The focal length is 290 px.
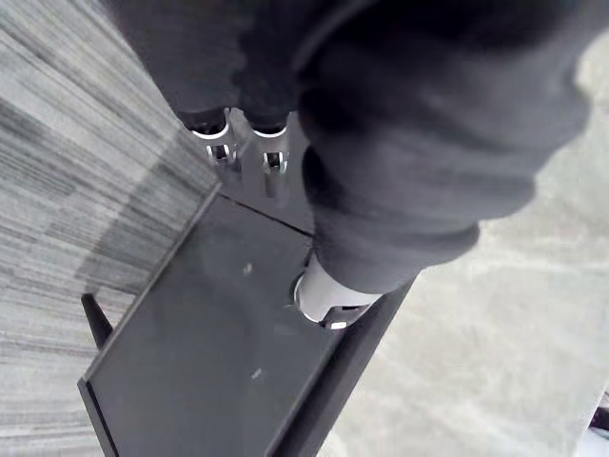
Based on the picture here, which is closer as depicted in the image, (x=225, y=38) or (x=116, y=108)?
(x=225, y=38)

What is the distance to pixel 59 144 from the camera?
52.7 centimetres

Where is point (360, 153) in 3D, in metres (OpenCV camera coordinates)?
(0.010, -0.018, 0.061)

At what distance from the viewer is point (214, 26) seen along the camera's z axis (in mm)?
69

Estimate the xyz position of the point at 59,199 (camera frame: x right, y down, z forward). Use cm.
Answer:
(-49.6, -7.5, 56.1)

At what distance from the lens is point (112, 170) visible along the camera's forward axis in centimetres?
60.4

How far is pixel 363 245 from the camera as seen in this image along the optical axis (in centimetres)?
8.1

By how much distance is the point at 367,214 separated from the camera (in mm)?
72

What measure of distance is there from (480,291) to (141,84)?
28.09 inches

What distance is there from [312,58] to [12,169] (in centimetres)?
68.5

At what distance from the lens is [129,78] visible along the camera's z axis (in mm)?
558

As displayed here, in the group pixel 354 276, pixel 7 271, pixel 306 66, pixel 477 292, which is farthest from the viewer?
pixel 7 271

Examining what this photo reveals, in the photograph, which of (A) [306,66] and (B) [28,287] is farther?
(B) [28,287]

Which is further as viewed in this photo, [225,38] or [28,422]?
[28,422]

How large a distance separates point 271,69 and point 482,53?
2.05 inches

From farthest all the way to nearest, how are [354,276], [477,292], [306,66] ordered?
[477,292] → [354,276] → [306,66]

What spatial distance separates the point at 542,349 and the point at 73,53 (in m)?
0.850

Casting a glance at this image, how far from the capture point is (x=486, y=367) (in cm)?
37.4

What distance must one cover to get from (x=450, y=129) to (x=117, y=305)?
897 mm

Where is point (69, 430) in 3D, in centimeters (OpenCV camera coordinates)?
(-67.7, 54.0, 79.0)

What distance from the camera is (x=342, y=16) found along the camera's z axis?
2.17 inches

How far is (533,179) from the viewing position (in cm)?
6.8

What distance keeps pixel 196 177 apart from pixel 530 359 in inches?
30.26
